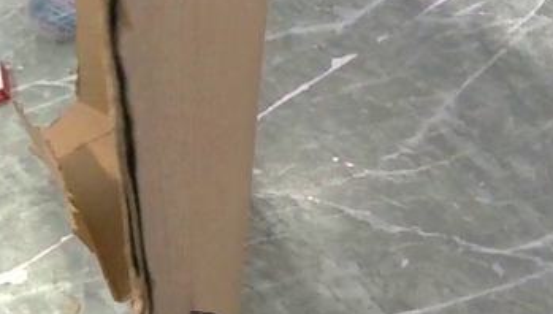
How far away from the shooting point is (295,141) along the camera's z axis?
1.656 feet

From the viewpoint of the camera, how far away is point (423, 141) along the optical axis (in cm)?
48.7

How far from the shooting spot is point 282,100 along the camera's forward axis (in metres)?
0.529

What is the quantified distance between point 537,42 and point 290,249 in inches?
9.40

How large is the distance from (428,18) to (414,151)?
0.417ft

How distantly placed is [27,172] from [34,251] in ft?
0.249

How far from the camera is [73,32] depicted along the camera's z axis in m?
0.609

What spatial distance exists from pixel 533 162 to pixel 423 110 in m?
0.083

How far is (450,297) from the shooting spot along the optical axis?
1.364ft

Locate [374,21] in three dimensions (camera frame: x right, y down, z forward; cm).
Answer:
(7.5, -10.4, 56.4)

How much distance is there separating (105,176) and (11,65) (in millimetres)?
176

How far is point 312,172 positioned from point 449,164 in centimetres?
9.1

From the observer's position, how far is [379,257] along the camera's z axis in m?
0.439

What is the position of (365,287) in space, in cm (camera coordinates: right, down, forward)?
(5.4, 8.2, 42.8)

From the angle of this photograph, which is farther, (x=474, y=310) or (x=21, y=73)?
(x=21, y=73)

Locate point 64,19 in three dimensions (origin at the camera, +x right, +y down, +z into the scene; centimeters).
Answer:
(-18.6, -11.8, 60.1)

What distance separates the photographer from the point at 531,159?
1.528 feet

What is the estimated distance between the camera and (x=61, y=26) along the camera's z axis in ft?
1.977

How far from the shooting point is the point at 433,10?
56.0 centimetres
